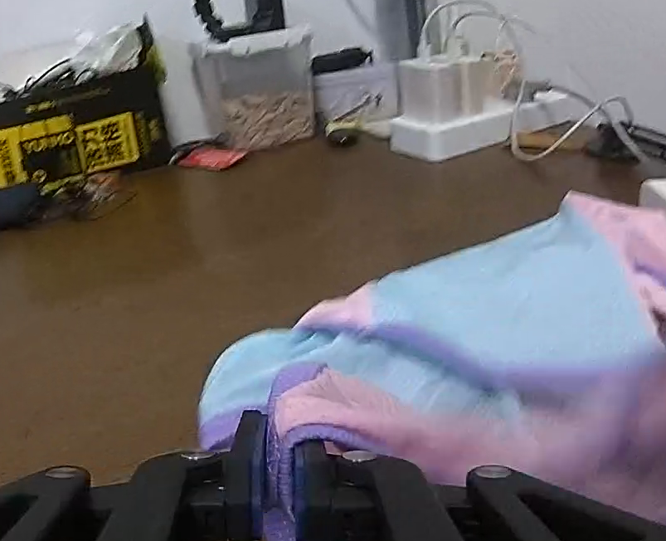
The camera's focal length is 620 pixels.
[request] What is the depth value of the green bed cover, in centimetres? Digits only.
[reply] Green bed cover not visible
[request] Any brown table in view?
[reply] Yes
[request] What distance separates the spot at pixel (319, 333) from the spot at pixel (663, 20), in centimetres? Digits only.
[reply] 97.0
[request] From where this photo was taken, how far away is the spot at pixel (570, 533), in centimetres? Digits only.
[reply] 7.7
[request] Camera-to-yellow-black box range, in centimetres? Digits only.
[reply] 55.0
